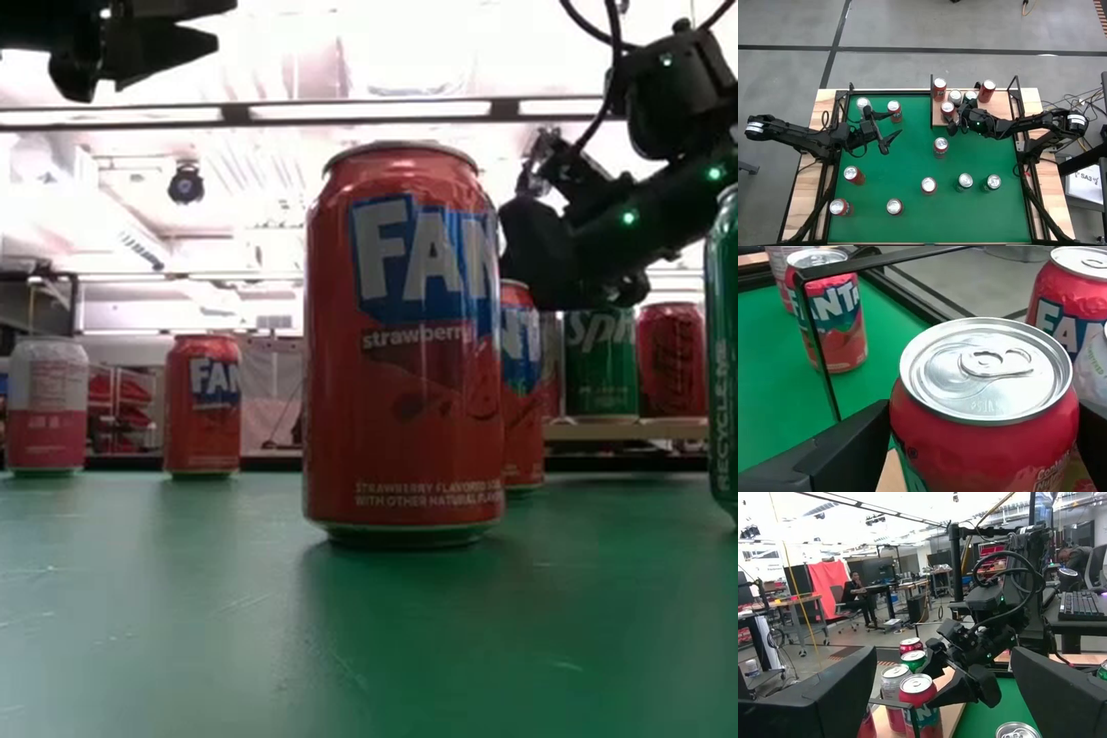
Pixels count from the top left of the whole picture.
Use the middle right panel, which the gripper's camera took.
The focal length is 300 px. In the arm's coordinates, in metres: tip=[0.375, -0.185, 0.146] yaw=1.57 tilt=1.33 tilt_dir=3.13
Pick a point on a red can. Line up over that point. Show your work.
Red can: at (984, 429)
Where the gripper would land: (989, 413)
Offset right in the picture ≈ -0.005 m
Offset up in the picture ≈ -0.024 m
Picture right, in the arm's axes = (cos(yaw), sin(yaw)) = (cos(1.57), sin(1.57)) = (0.001, 1.000)
Picture up, in the arm's axes = (-sin(yaw), cos(yaw)) = (-1.000, 0.001)
Move = offset right * picture right + offset up * picture up = -0.005 * (0.001, 1.000) + (-0.024) * (-1.000, 0.001) = (0.024, -0.005) m
Goal = tip + move = (0.375, -0.185) + (0.024, -0.005) = (0.399, -0.190) m
Distance to move = sqrt(0.024^2 + (-0.005)^2) = 0.025 m
Lined up to begin with (within 0.02 m)? 0.025 >= 0.02, so no
